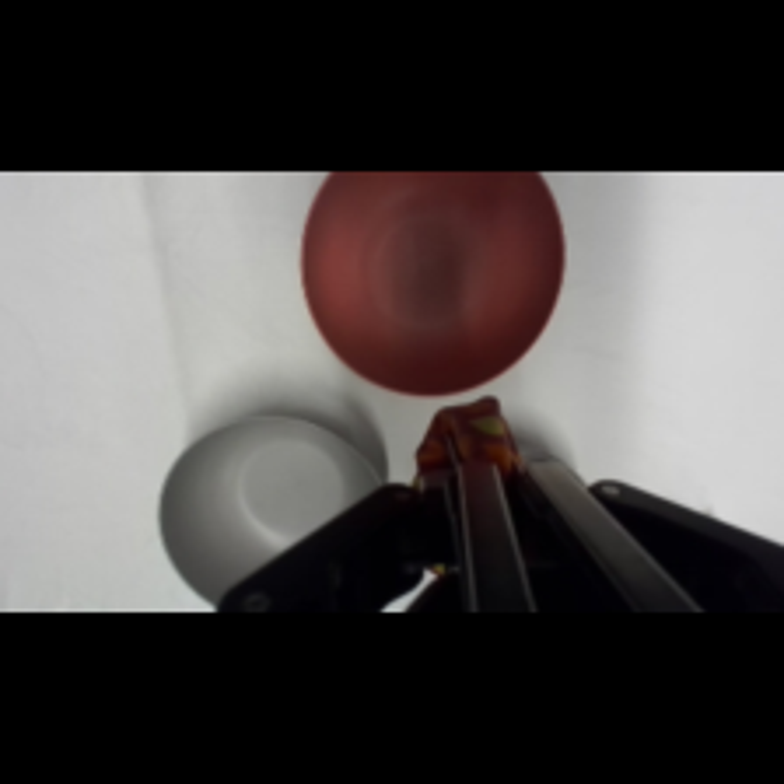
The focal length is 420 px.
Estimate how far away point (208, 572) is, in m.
0.345
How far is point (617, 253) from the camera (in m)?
0.341
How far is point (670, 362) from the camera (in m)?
0.360
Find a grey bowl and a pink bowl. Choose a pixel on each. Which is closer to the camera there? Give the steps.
Grey bowl: pixel (264, 498), depth ≈ 37.8 cm
Pink bowl: pixel (432, 281), depth ≈ 34.0 cm
Depths: 34.0 < 37.8
Closer: pink bowl
